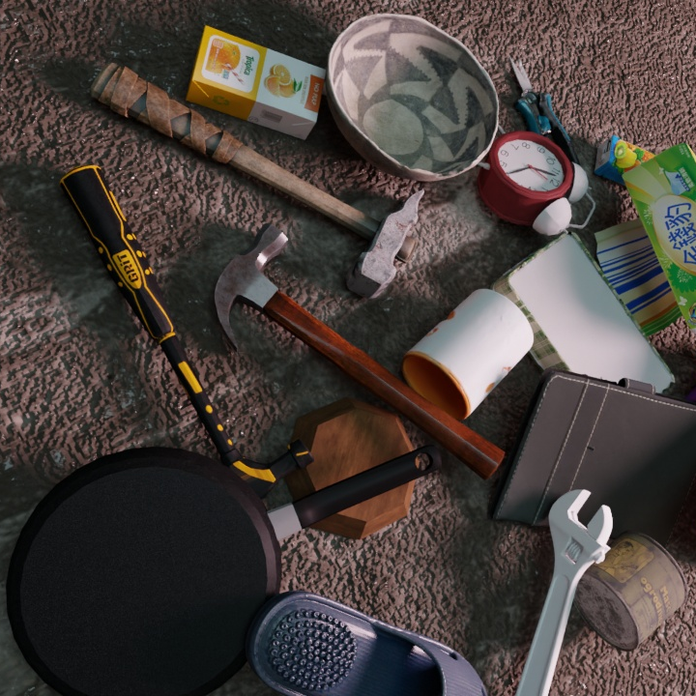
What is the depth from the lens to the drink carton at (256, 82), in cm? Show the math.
Opposite edges: (195, 62), (320, 104)
True size across the view: about 12.4 cm
Size in the image = sqrt((320 - 195)^2 + (104 - 62)^2) = 132 px
Focal length: about 890 px
Depth = focal length * true size / size in the image = 890 * 12.4 / 132 = 83.6 cm
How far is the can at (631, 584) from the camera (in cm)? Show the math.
Opposite edges: (668, 552), (591, 629)
True size across the view: about 10.6 cm
Size in the image = sqrt((668 - 591)^2 + (629 - 552)^2) = 109 px
Depth = focal length * true size / size in the image = 890 * 10.6 / 109 = 86.6 cm
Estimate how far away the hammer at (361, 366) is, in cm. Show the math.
Opposite edges: (253, 247), (487, 478)
True size across the view: about 29.5 cm
Size in the image = sqrt((487 - 253)^2 + (478 - 247)^2) = 329 px
Depth = focal length * true size / size in the image = 890 * 29.5 / 329 = 79.8 cm
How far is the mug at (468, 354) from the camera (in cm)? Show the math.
Opposite edges: (424, 398), (517, 305)
True size across the view: about 12.6 cm
Size in the image = sqrt((517 - 424)^2 + (398 - 305)^2) = 132 px
Depth = focal length * true size / size in the image = 890 * 12.6 / 132 = 85.0 cm
